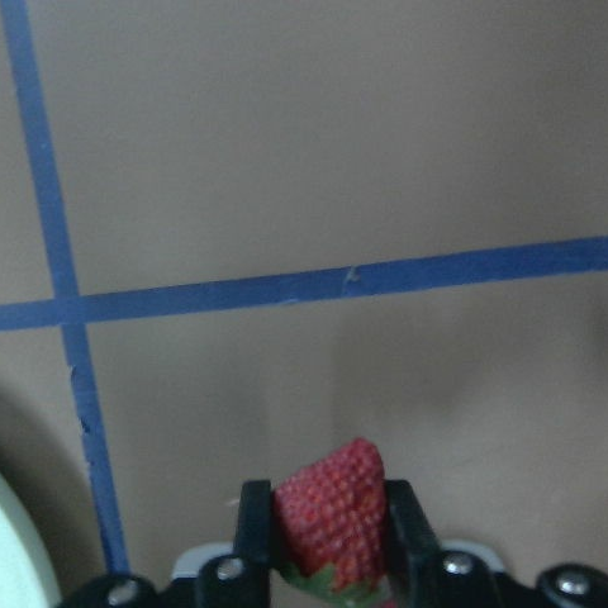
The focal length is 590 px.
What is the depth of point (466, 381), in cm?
18.1
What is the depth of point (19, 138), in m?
0.198
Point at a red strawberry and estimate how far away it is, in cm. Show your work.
Location: (332, 506)
Endpoints: (278, 522), (383, 522)
Apparent size = 383 - 278 = 105 px
Real size ≈ 2.5 cm
Depth = focal length · real size / apparent size = 590 · 2.5 / 105 = 14.0 cm
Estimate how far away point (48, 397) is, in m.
0.213
